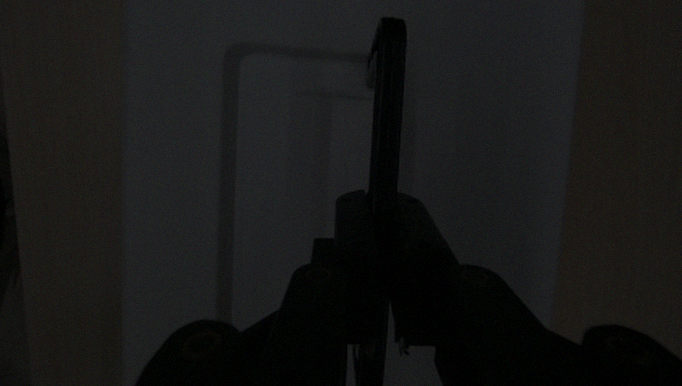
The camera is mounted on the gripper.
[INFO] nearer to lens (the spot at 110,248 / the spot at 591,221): The spot at 110,248.
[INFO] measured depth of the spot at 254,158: 262 millimeters.
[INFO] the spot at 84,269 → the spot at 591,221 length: 425 millimeters.
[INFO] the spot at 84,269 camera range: 255 millimeters.
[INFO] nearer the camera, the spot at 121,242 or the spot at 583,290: The spot at 121,242.
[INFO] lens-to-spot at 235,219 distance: 264 millimeters.
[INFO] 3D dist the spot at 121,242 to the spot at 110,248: 9 millimeters.
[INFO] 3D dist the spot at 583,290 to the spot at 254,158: 321 millimeters.
